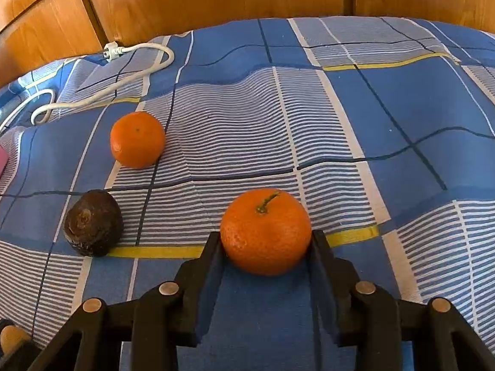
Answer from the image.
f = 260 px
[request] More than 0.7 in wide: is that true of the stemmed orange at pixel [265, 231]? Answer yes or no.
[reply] Yes.
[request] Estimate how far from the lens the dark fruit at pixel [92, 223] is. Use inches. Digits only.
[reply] 4.7
